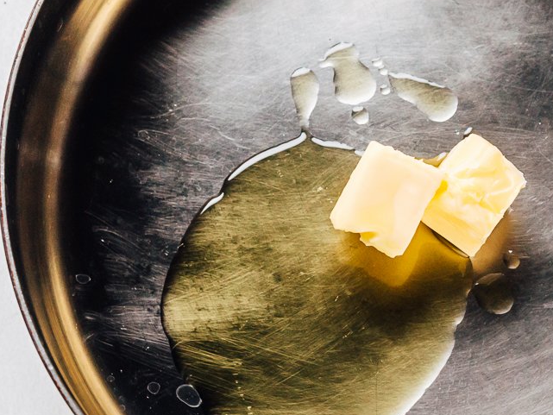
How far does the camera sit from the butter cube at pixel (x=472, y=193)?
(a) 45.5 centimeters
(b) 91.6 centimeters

(a) 45.5 centimeters

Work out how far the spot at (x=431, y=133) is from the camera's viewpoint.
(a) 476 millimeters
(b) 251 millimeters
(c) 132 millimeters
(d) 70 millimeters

(a) 476 millimeters

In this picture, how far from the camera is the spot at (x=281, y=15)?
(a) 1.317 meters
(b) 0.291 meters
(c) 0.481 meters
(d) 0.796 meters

(c) 0.481 meters

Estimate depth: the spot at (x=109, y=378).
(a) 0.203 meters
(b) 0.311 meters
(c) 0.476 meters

(c) 0.476 meters

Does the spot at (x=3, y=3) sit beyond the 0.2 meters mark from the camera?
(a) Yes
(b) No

(a) Yes

